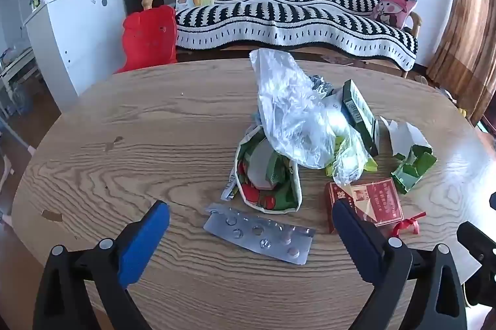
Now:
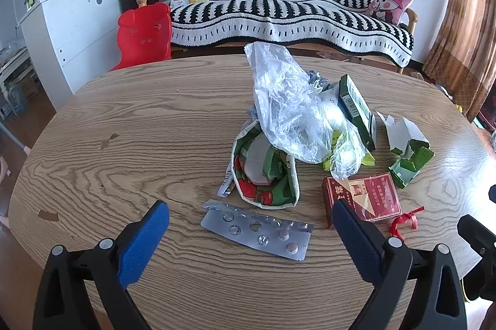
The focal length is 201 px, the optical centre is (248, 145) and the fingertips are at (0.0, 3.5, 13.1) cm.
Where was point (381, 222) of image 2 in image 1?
[383, 227]
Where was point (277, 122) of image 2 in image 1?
[280, 127]
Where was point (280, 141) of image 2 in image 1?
[283, 147]
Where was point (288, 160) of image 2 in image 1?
[291, 166]
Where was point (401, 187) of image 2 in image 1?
[403, 192]
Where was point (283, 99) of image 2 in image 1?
[287, 105]
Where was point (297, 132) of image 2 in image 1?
[300, 137]
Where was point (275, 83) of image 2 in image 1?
[279, 89]
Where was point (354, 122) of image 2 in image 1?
[357, 127]
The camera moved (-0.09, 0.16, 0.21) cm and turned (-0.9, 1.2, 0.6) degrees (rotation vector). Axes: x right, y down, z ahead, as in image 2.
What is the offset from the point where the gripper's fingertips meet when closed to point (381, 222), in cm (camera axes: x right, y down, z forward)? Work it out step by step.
In image 1: (383, 227)
Lens distortion: too large to triangulate
Depth ≈ 18.2 cm
Right of the camera ≈ 15.4 cm
Down from the camera ≈ 8.9 cm
From the fingertips = (right, down, depth) − fingertips = (15.4, 8.9, 18.2) − (0.0, 3.5, 13.1) = (15.4, 5.4, 5.1) cm
Would closing now pinch that exact spot? no
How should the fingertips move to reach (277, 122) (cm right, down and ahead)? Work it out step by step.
In image 1: (280, 127)
Lens distortion: small
With the camera's turn undone = (280, 127) rotated by (0.9, -1.2, -0.6) degrees = (276, 124)
Shift in y = 124 − 122 = 2 px, too small to triangulate
Depth ≈ 15.8 cm
Right of the camera = (x − centre x) × depth ÷ focal length = (277 − 248) × 15.8 ÷ 201 = 2.3 cm
Down from the camera = (y − centre y) × depth ÷ focal length = (122 − 145) × 15.8 ÷ 201 = -1.8 cm
From the fingertips = (right, down, depth) − fingertips = (2.3, -1.8, 15.8) − (0.0, 3.5, 13.1) = (2.3, -5.3, 2.7) cm
Would closing now pinch that exact spot? no
